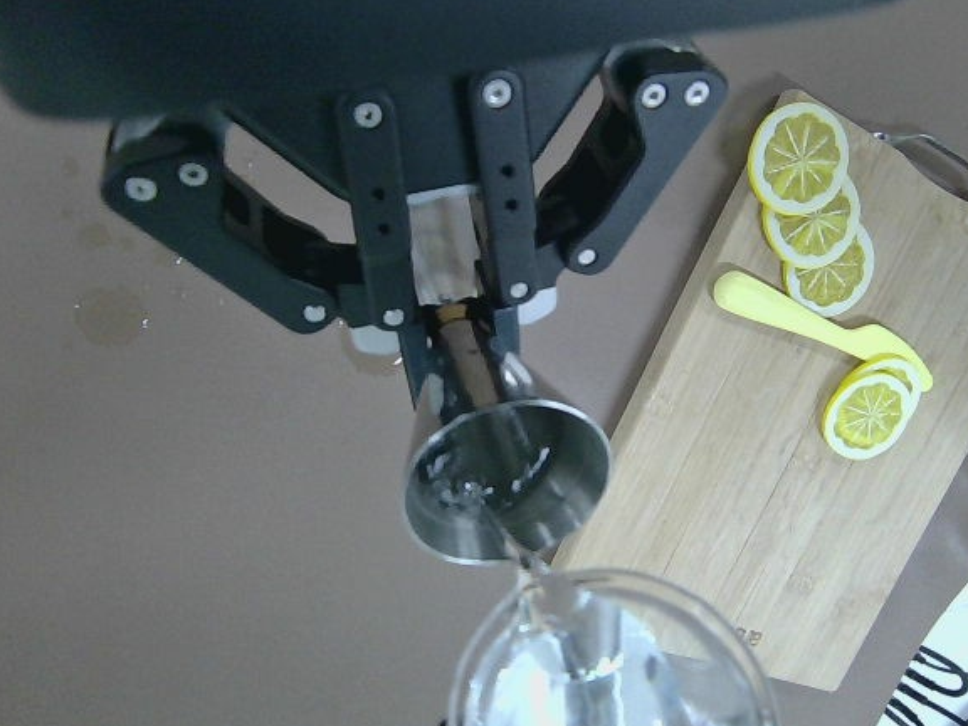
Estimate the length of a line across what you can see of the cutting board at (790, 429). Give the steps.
Real span ≈ 28.0 cm
Endpoints: (699, 593), (928, 182)
Span in the image = √((928 − 699)² + (593 − 182)²) = 470 px
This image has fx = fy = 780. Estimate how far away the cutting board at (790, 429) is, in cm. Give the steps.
Depth = focal length × real span ÷ span in the image = 780 × 28.0 ÷ 470 = 46.5 cm
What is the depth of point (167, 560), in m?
0.400
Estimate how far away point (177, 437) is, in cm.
38.5
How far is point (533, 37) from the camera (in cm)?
6.4
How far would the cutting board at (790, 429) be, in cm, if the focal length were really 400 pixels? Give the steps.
Depth = focal length × real span ÷ span in the image = 400 × 28.0 ÷ 470 = 23.8 cm
